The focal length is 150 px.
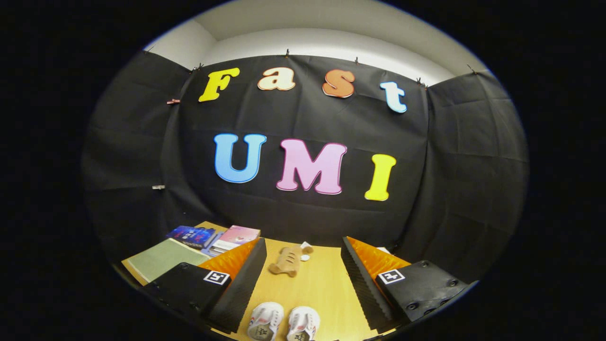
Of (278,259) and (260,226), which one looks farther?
(260,226)

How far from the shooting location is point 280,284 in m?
0.431

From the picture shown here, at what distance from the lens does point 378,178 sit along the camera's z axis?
832mm

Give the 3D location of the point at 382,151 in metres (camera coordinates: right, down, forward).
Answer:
(0.432, -0.166, 0.809)

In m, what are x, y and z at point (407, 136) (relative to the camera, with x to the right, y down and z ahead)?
(0.620, -0.284, 0.793)

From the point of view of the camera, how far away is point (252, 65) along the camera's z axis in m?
0.746

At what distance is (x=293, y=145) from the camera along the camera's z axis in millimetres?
810

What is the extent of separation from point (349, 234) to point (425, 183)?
63.2 cm

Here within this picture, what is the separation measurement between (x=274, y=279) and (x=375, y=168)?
0.807 m

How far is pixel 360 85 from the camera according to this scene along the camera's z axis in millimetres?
750

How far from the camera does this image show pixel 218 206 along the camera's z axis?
0.881 meters

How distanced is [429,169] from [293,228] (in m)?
0.969

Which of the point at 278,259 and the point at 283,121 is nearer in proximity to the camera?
the point at 278,259

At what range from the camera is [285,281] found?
455 millimetres

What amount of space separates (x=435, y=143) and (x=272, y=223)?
1.194m

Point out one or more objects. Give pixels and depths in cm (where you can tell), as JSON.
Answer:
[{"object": "wooden table", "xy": [322, 284], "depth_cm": 44.2}, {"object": "green folder", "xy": [161, 258]}, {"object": "tan plush toy", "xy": [287, 260], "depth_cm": 52.7}]

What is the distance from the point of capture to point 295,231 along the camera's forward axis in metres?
0.865

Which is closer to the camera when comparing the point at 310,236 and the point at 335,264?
the point at 335,264
